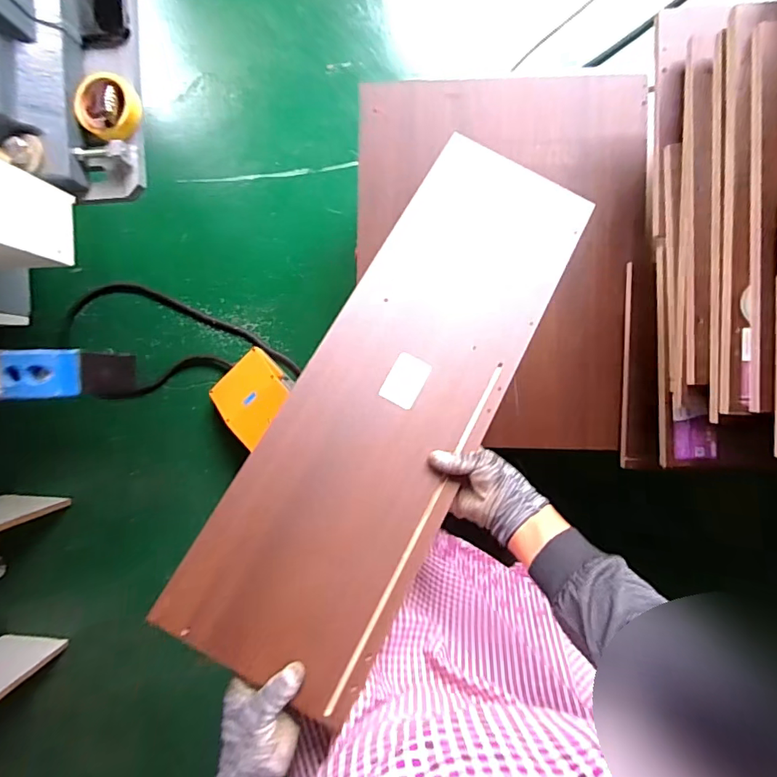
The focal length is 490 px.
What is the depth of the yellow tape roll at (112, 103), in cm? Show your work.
Edges: (108, 72), (108, 142)
Actual size ≈ 10.8 cm
Size in pixels = 142 − 72 = 70 px
Depth = focal length × actual size / size in pixels = 490 × 10.8 / 70 = 75.6 cm
